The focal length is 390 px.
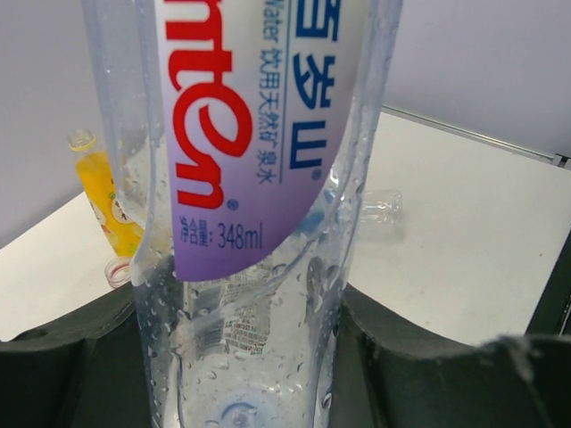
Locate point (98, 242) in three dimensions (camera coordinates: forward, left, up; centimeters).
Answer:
(61.0, 30.6, -4.8)

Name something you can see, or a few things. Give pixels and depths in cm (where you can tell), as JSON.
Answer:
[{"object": "clear bottle", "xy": [378, 206]}, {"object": "labelled bottle", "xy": [240, 177], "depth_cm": 7.2}]

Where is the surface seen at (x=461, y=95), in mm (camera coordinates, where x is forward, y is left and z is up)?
(752, -331, 223)

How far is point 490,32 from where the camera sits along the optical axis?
25.94 inches

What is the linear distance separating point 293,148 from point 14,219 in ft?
2.363

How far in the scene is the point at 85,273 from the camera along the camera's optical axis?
22.48 inches

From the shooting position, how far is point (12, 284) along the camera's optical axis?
0.564 metres

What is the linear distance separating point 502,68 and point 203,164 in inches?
29.89

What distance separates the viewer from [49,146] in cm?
61.9

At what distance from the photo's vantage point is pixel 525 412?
0.033 m

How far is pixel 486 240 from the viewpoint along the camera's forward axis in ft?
1.857

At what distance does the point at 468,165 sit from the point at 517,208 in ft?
0.360

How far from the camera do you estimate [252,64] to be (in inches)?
2.52

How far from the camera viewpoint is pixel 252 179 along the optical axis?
0.072 metres

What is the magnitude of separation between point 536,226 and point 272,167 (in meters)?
0.622

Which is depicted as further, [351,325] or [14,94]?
[14,94]

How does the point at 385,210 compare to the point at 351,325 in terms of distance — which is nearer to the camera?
the point at 351,325
